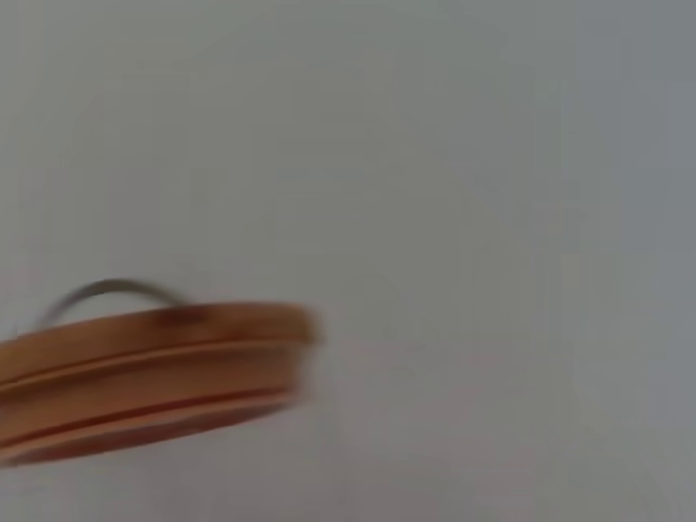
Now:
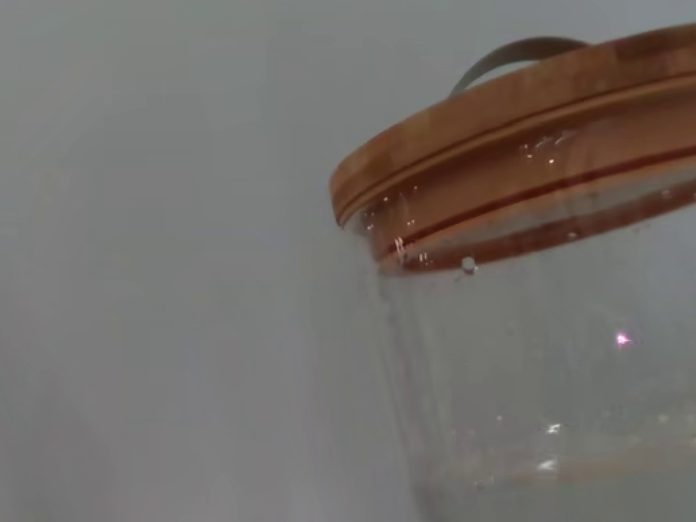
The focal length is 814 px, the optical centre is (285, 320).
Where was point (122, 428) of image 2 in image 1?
out of view
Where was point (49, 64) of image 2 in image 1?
out of view
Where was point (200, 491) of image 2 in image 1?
out of view
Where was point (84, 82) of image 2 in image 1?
out of view
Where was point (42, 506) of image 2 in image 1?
out of view
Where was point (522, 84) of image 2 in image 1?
[63, 340]
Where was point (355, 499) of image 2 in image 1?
out of view
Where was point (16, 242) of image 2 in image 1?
out of view
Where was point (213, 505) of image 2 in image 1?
out of view
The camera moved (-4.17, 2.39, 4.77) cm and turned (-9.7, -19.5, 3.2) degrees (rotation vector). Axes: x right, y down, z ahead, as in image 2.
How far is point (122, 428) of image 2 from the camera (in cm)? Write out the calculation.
In image 1: out of view, so can't triangulate
Depth by eye: about 38.3 cm
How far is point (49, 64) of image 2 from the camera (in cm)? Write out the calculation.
In image 1: out of view, so can't triangulate
Depth by eye: about 40.2 cm
